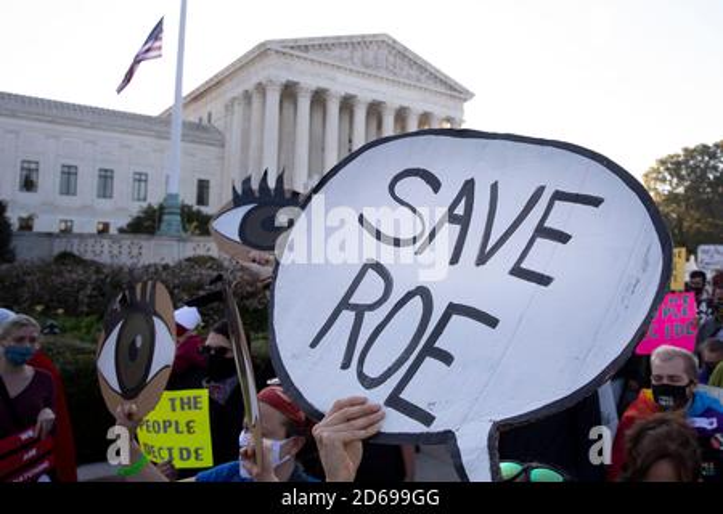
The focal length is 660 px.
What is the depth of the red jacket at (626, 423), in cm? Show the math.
Opposite edges: (654, 400), (609, 474)
Physical size ≈ 36.9 cm
Size in pixels = √((654 - 609)² + (474 - 400)²) = 87 px
Distance from the camera = focal length · physical size / size in pixels = 660 · 36.9 / 87 = 279.9 cm
